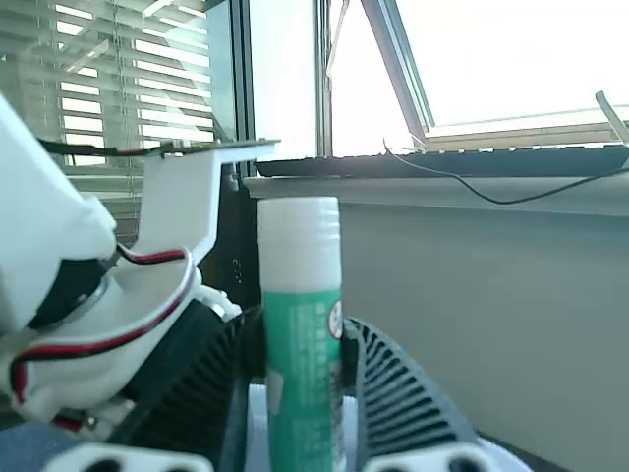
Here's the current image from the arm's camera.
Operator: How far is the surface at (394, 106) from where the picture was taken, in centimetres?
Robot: approximately 71.5 centimetres
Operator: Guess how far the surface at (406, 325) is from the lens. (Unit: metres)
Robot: approximately 0.534 metres
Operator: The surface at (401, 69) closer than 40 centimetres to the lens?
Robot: no
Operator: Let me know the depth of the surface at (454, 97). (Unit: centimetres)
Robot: approximately 67.5 centimetres
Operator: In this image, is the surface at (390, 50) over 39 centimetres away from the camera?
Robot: yes
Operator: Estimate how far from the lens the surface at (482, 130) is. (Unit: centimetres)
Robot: approximately 64.7 centimetres
